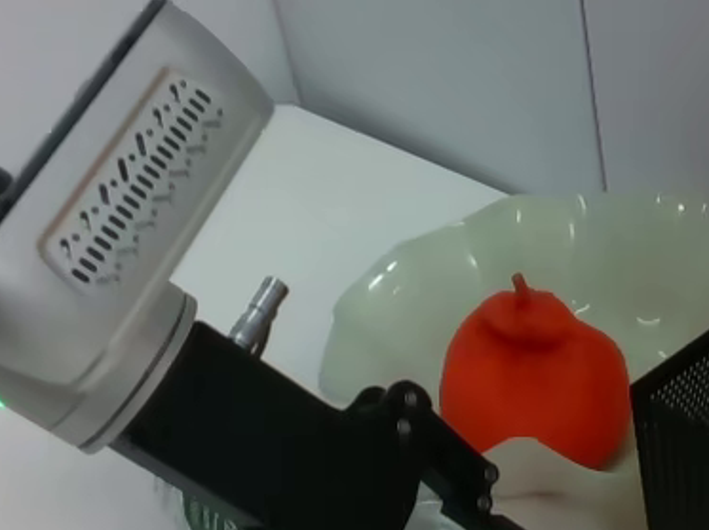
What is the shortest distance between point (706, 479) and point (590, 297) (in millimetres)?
245

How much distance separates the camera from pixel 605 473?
45.5 centimetres

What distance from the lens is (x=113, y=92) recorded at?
31.5 centimetres

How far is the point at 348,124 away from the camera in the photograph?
92.6cm

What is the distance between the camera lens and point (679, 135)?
57.8 cm

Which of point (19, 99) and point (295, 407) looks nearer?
point (295, 407)

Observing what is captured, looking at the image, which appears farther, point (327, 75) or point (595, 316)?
point (327, 75)

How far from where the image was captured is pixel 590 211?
1.951 feet

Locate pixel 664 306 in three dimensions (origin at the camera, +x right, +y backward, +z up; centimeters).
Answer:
(15.6, -57.3, -2.1)

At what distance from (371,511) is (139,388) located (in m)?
0.088

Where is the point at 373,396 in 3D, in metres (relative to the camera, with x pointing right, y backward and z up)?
(0.007, -0.397, -0.045)

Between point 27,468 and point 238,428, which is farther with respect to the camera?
point 27,468

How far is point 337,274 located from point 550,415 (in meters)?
0.244

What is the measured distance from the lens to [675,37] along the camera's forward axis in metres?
0.548

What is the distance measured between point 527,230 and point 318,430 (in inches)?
10.42

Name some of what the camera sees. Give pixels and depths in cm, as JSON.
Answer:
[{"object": "plate", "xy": [607, 251], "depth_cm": 59.0}]

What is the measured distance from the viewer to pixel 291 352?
636 mm

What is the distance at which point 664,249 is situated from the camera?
571mm
